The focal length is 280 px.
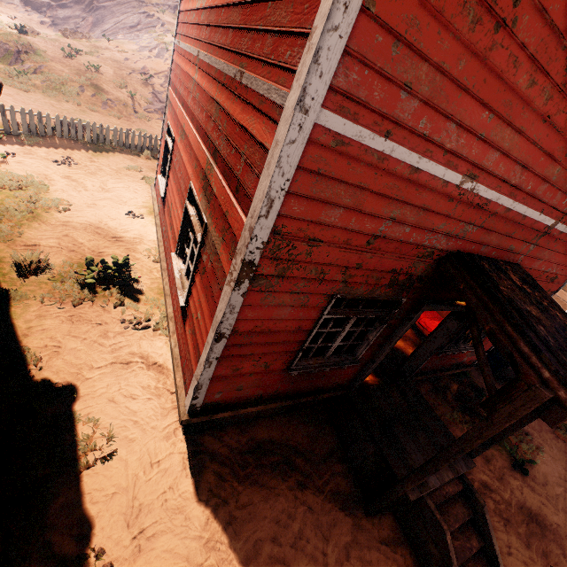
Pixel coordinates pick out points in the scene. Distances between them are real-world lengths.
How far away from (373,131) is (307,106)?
2.13 feet

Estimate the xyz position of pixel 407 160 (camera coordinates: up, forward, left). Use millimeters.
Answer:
(1133, 2617, -1149)

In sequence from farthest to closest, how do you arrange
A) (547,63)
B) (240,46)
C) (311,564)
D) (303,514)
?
(303,514) > (311,564) > (240,46) > (547,63)

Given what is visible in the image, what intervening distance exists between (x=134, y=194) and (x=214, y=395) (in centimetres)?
871

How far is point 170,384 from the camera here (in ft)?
17.4

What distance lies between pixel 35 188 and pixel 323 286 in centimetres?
969

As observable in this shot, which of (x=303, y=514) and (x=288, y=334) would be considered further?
(x=303, y=514)

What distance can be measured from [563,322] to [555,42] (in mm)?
3506

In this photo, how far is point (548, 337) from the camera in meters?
3.45

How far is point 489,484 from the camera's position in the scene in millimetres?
5969

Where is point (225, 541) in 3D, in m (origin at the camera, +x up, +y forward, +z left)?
(-3.50, 3.84, 0.79)

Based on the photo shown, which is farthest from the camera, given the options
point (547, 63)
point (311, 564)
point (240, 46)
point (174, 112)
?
point (174, 112)

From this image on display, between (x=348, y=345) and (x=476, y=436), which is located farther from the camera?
(x=348, y=345)

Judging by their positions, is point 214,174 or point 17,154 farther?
point 17,154

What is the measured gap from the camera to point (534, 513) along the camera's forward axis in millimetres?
5867

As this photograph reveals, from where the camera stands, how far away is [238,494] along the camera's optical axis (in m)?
4.34

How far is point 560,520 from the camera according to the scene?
598 centimetres

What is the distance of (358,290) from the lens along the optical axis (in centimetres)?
367

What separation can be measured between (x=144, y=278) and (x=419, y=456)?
7.11m

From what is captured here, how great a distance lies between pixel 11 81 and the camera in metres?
14.2

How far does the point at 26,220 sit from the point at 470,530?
38.4ft

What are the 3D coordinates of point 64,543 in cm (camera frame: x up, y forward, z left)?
(-303, 330, 255)

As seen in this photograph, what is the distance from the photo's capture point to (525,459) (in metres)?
6.90
